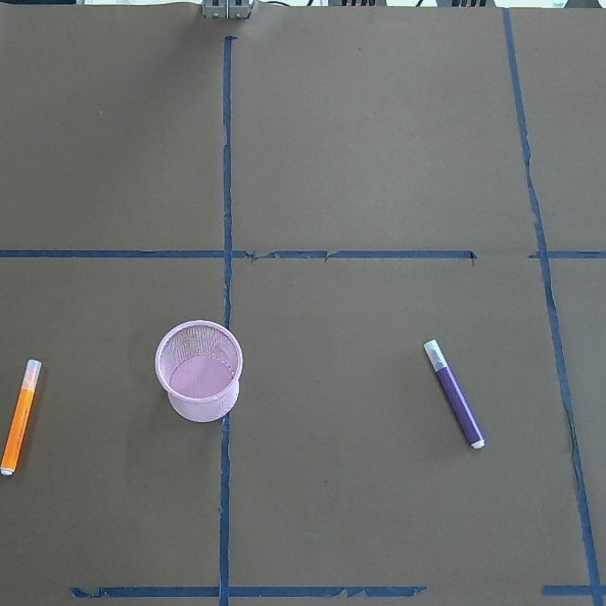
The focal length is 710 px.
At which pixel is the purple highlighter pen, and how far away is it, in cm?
(453, 393), 82.6 cm
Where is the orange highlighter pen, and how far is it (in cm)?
(15, 436), 80.5 cm
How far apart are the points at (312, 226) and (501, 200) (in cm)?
25.2
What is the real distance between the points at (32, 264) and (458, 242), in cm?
53.6
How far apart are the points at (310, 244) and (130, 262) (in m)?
0.227
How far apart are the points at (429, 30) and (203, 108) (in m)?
0.351
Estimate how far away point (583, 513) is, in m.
0.789
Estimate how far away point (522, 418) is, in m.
0.825
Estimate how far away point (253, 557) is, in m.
0.766
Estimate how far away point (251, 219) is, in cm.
91.4
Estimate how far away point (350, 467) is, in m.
0.804
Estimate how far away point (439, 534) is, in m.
0.782
